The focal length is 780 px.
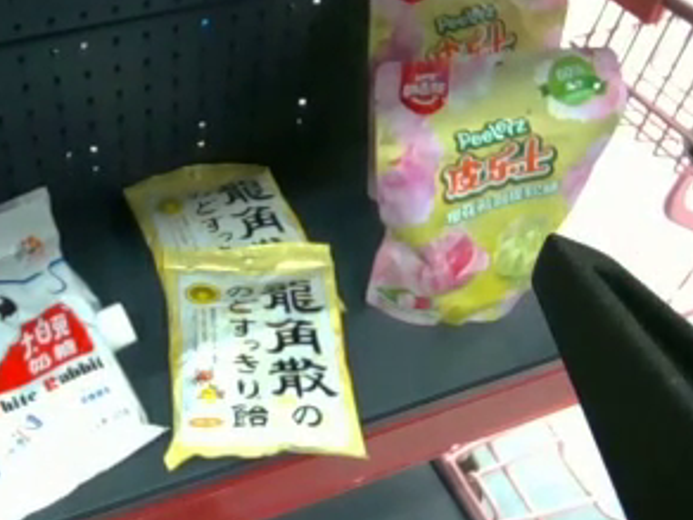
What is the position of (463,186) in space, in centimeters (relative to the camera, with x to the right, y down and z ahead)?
(7.6, -4.9, 56.5)

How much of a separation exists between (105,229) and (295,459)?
0.26 m

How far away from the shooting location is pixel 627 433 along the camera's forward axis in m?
0.12

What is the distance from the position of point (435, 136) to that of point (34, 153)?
30.9 centimetres

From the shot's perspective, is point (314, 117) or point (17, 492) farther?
point (314, 117)

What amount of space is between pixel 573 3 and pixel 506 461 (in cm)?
54.5

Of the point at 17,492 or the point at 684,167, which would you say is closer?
the point at 17,492

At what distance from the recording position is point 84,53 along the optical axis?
563mm

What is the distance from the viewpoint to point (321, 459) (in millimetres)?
524

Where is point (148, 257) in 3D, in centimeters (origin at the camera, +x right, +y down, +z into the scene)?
(-16.1, -0.2, 61.4)

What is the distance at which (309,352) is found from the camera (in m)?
0.55

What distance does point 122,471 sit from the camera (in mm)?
480

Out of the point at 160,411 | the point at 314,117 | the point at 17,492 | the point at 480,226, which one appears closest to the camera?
the point at 17,492

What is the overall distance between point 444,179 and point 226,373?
0.20 meters

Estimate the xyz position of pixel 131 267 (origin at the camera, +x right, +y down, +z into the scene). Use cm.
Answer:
(-17.2, 0.6, 60.5)

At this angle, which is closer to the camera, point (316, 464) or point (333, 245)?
point (316, 464)

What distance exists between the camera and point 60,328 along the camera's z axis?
1.646 ft

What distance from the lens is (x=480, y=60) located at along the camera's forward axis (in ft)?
1.80

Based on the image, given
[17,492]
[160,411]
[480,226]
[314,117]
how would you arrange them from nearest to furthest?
[17,492], [160,411], [480,226], [314,117]

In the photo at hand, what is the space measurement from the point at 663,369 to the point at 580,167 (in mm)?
499

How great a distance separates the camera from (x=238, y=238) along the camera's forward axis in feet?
2.06

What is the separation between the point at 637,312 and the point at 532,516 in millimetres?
899

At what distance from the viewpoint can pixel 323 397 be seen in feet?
1.75
